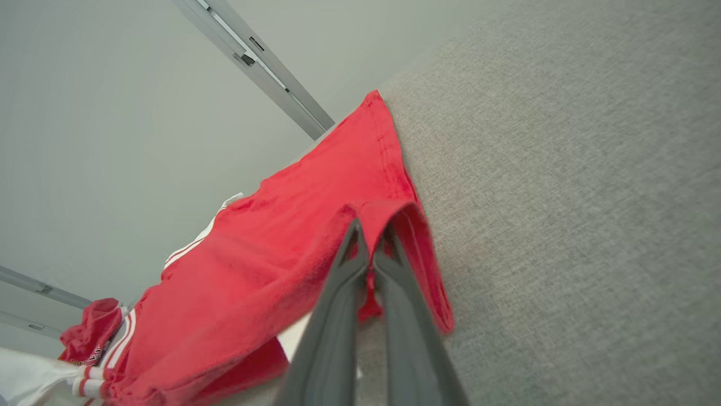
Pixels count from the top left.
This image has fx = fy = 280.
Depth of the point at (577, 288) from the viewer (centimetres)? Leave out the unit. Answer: 10.2
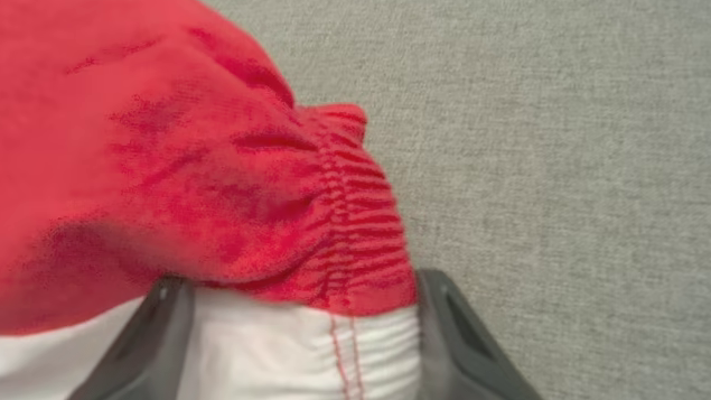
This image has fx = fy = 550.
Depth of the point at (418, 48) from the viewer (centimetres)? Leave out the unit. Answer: 21.2
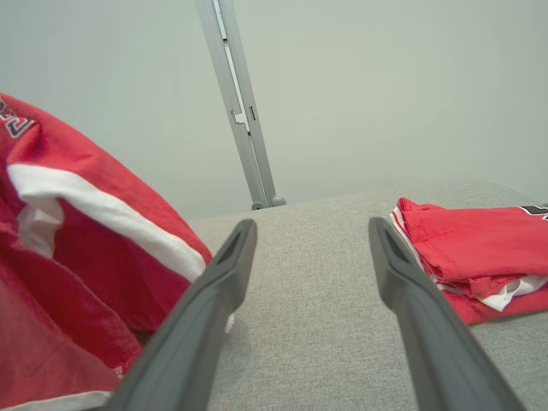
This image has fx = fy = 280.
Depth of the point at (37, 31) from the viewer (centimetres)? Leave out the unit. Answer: 68.3
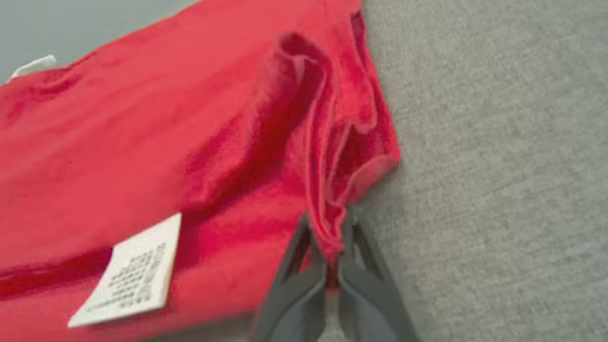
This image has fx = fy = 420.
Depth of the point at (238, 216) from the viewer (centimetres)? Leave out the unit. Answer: 13.8
